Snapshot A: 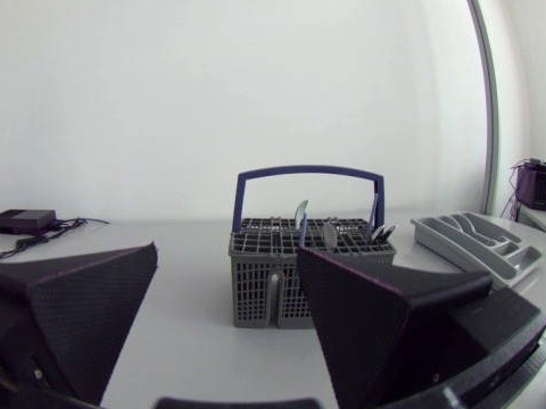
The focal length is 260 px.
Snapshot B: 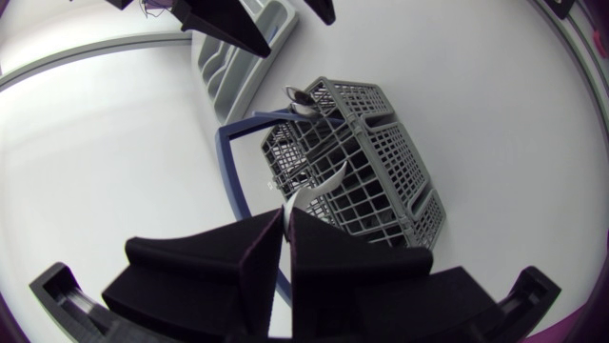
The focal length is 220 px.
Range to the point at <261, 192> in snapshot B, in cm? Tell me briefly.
Roughly 57.9 cm.
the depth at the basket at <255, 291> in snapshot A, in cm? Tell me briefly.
Its depth is about 31.7 cm.
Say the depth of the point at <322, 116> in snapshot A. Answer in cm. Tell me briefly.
Somewhere near 81.1 cm.
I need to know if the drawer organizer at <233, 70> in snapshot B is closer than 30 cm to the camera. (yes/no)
no
